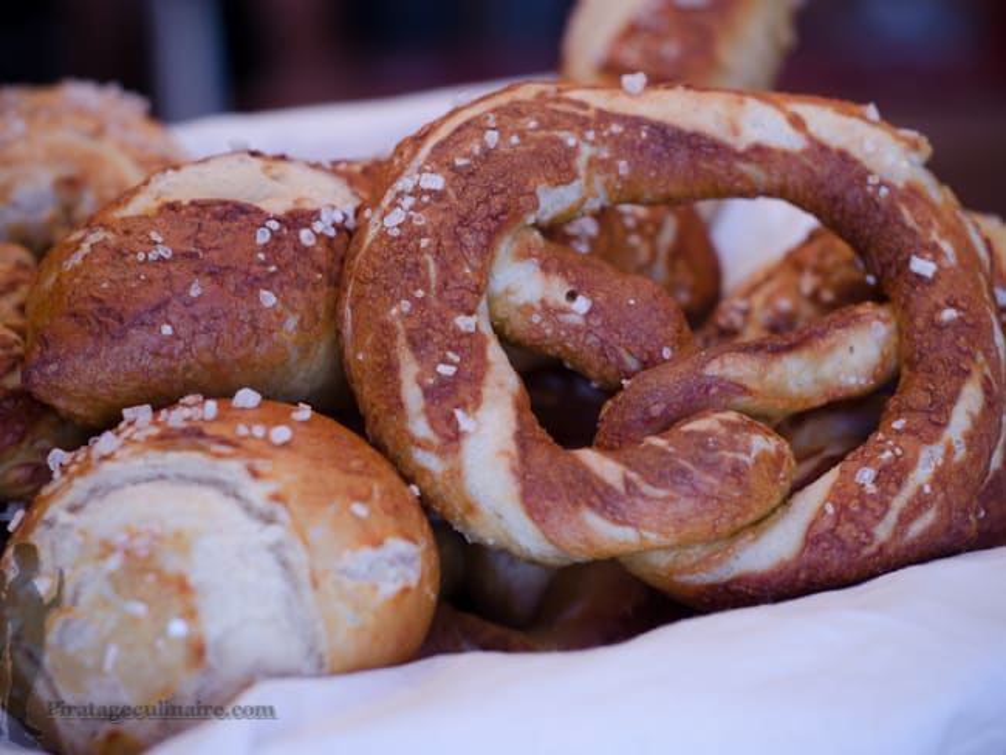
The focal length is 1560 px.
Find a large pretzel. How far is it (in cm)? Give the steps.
Position in the image: (664, 163)
Endpoints: (344, 288), (999, 353)
Apparent size = √((999 - 344)² + (353 - 288)²) = 658 px
True size ≈ 13.6 cm
Depth = focal length × true size / apparent size = 1560 × 13.6 / 658 = 32.2 cm
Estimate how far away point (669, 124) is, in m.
0.34
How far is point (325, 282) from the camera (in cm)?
33.3
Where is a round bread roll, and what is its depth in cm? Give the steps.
Position in the image: (195, 290)
Endpoints: (25, 367), (353, 222)
Apparent size = √((353 - 25)² + (367 - 222)²) = 359 px
True size ≈ 7.5 cm
Depth = focal length × true size / apparent size = 1560 × 7.5 / 359 = 32.6 cm
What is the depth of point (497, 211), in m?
0.32
